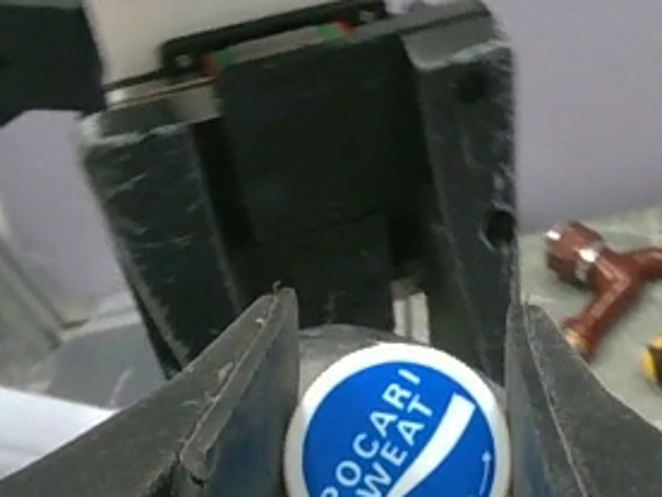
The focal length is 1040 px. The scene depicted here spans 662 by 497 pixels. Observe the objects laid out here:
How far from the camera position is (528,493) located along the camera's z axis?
105mm

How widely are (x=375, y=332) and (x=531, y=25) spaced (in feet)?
1.402

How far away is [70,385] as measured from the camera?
31.94 inches

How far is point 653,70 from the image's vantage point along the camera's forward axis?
2.194 ft

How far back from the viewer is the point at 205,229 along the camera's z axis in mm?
218

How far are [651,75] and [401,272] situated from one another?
470 millimetres

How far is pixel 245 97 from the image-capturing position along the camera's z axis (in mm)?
216

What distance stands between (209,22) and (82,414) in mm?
319

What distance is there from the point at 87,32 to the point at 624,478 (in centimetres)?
22.7

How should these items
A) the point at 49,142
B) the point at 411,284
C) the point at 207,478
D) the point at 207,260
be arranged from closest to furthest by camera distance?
1. the point at 207,478
2. the point at 207,260
3. the point at 411,284
4. the point at 49,142

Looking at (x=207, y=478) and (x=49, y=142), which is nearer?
(x=207, y=478)

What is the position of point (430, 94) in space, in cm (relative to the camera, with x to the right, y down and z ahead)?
(2.1, -3.1, 20.9)

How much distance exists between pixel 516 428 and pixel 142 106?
12.2cm

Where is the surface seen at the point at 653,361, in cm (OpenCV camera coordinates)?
(19.4, 6.8, 61.2)

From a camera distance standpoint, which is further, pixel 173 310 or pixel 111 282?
pixel 111 282

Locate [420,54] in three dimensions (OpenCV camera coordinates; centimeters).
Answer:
(1.9, -3.9, 20.9)

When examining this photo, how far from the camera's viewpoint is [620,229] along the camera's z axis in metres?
0.726

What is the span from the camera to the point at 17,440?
475mm

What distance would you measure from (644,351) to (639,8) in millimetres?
218

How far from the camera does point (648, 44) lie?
0.655 meters

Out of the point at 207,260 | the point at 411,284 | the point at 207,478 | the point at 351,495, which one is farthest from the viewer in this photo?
the point at 411,284

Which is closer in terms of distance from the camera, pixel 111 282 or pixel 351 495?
pixel 351 495

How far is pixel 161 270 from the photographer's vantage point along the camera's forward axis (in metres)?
0.220
